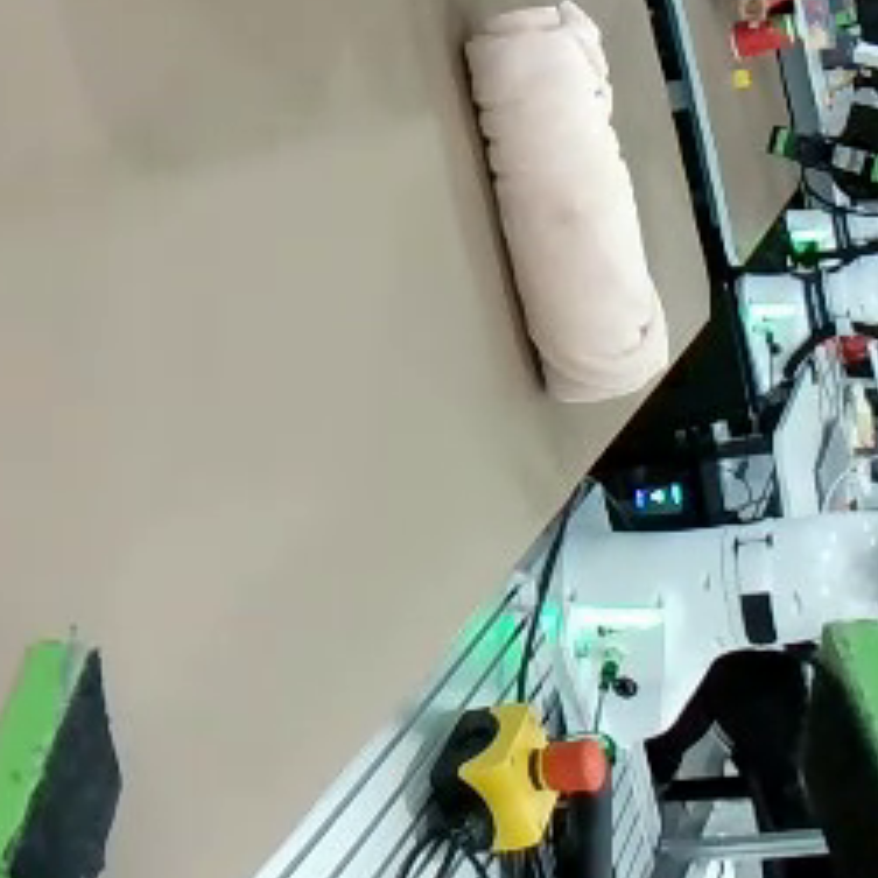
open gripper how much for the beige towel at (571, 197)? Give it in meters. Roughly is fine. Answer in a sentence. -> The physical width of the beige towel at (571, 197) comes out to 0.08 m.
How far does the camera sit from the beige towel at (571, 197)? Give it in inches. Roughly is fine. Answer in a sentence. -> The beige towel at (571, 197) lies at roughly 26 in from the camera.
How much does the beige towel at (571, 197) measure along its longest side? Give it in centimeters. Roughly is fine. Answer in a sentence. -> From one end to the other, the beige towel at (571, 197) is roughly 22 cm.
